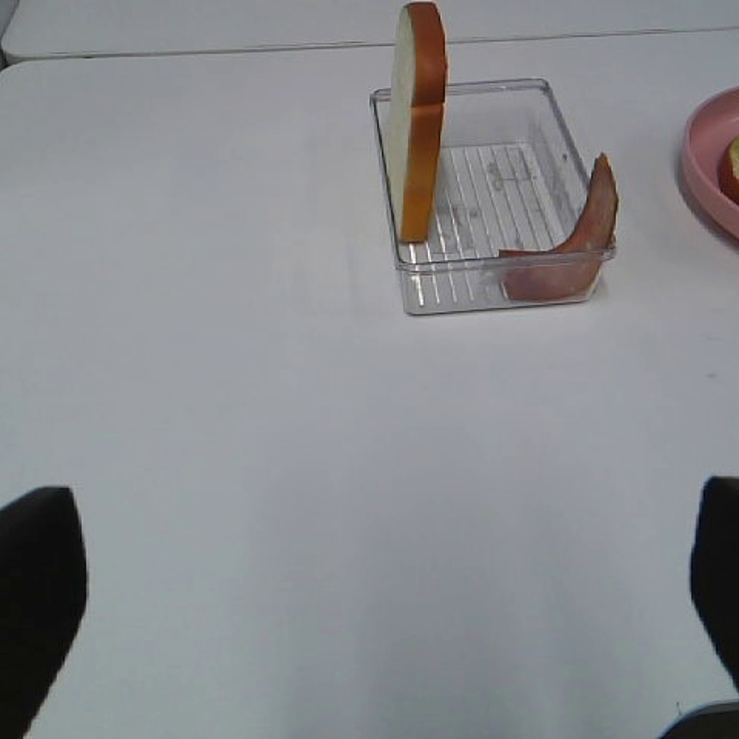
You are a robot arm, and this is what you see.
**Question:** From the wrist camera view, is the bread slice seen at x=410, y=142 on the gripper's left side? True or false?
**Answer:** False.

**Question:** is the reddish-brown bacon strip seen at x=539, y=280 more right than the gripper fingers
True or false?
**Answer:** True.

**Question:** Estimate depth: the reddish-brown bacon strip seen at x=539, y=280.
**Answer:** Around 47.6 centimeters.

